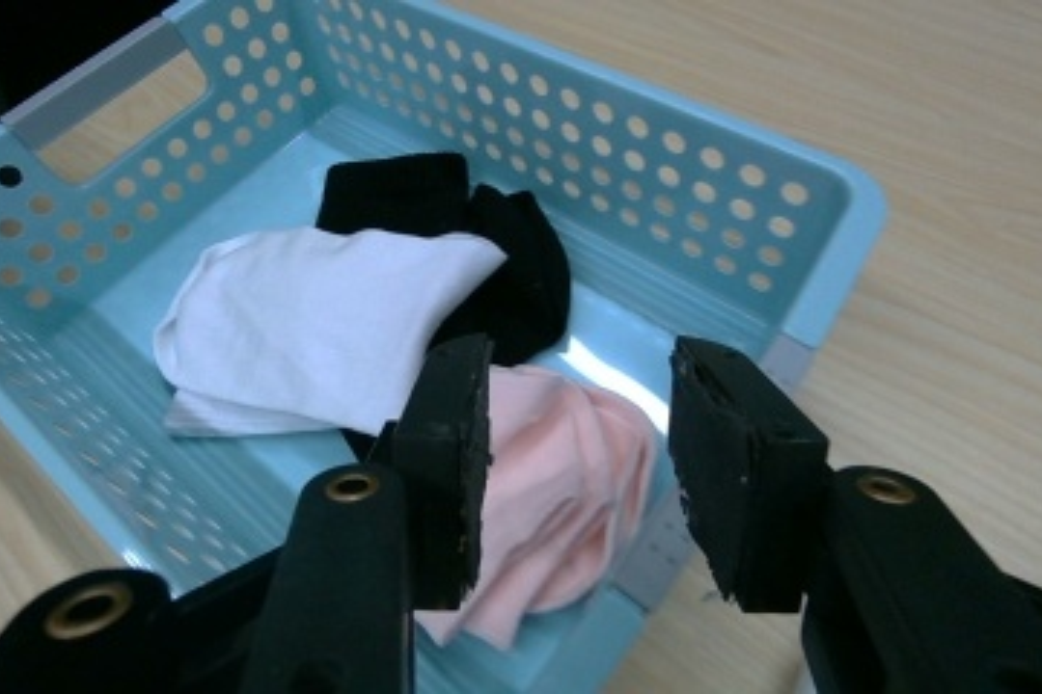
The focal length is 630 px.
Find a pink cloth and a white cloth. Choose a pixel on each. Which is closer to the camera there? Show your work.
Pink cloth: pixel (571, 443), depth ≈ 21.8 cm
White cloth: pixel (308, 310), depth ≈ 24.0 cm
Compare the depths: 21.8 < 24.0
Closer to the camera: pink cloth
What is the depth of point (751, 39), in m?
0.352
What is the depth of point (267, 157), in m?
0.334
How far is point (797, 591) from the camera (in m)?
0.076
